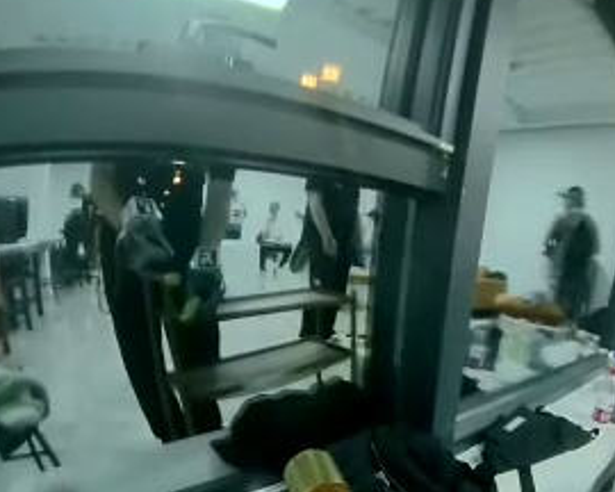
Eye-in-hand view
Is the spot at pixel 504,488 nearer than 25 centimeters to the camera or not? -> No
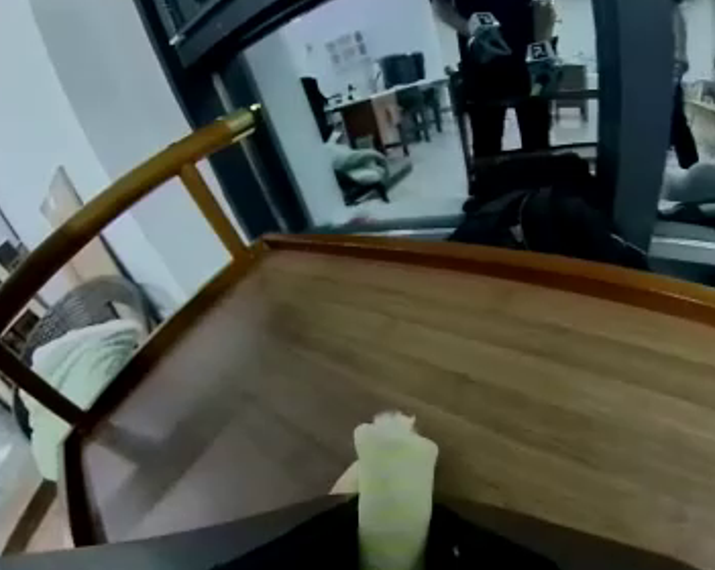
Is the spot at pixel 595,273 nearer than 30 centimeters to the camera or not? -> Yes
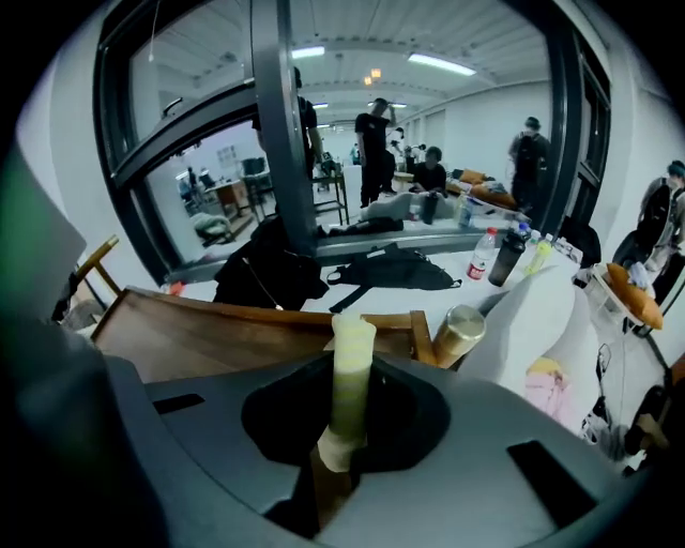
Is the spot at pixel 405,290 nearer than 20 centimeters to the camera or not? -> No
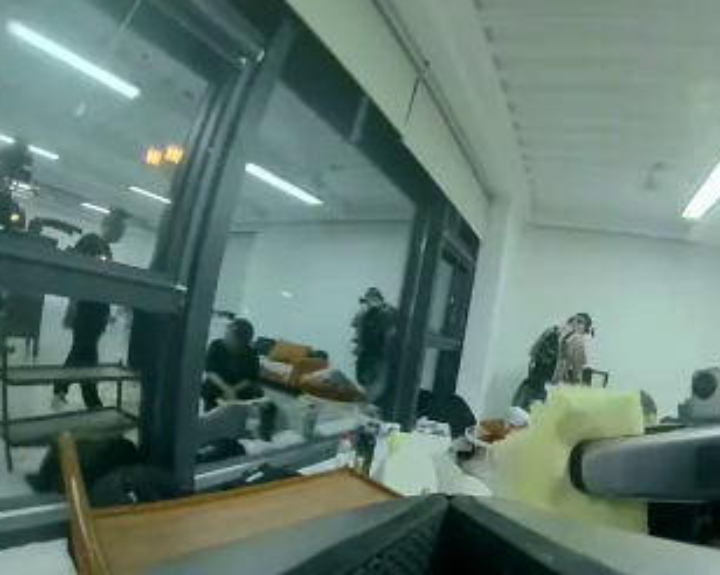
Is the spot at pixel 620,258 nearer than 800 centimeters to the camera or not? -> Yes
